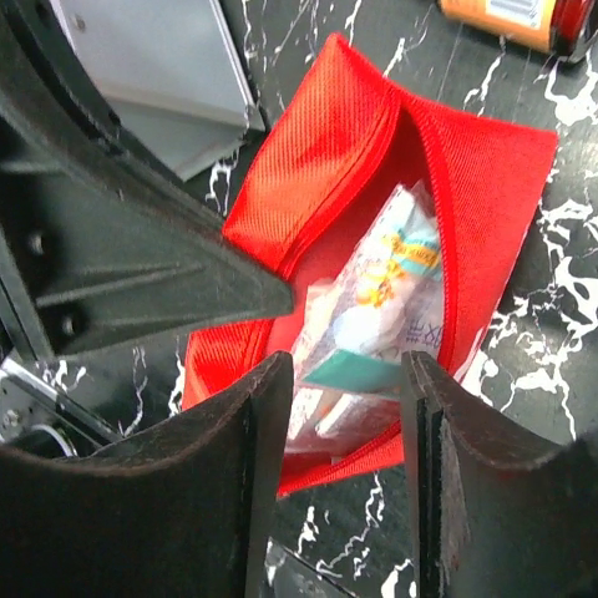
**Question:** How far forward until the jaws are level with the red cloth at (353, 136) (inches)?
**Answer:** ~1.6 inches

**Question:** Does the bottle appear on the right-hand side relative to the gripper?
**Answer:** yep

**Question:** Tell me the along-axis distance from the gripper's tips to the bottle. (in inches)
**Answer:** ~4.3 inches

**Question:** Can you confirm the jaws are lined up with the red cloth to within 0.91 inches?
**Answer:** nope

